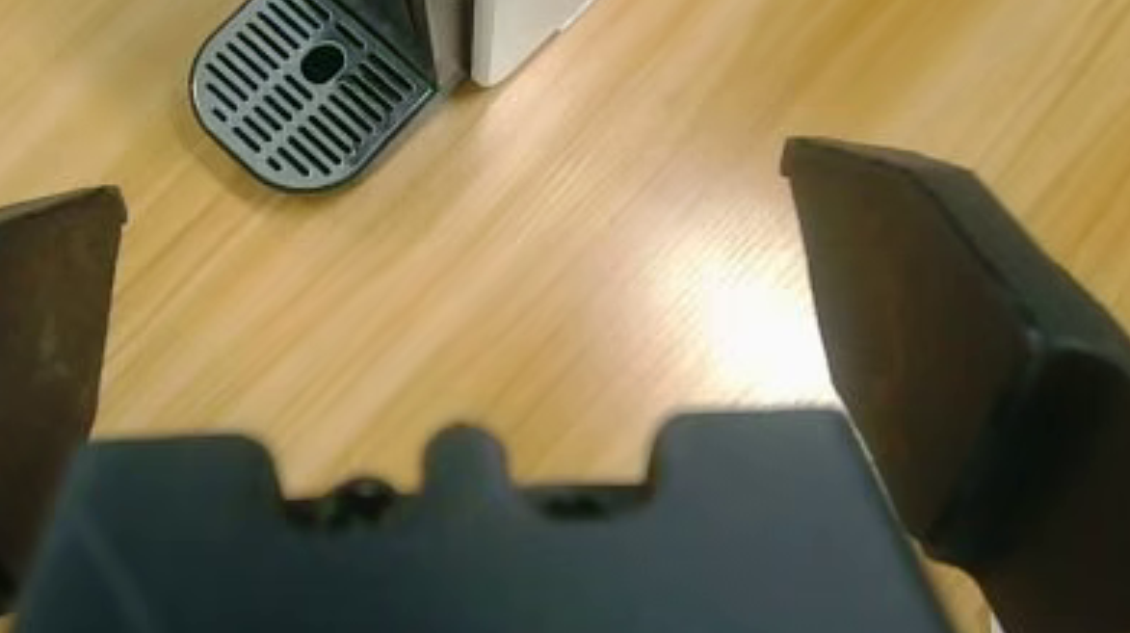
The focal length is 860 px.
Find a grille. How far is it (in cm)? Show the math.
Position in the image: (299, 88)
Opposite edges: (229, 24), (373, 157)
Apparent size = sqrt((373 - 229)^2 + (157 - 24)^2) = 196 px
Real size ≈ 8.2 cm
Depth = focal length * real size / apparent size = 860 * 8.2 / 196 = 36.0 cm
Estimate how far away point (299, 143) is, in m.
0.340
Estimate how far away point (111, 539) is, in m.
0.054
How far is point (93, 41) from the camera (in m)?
0.376
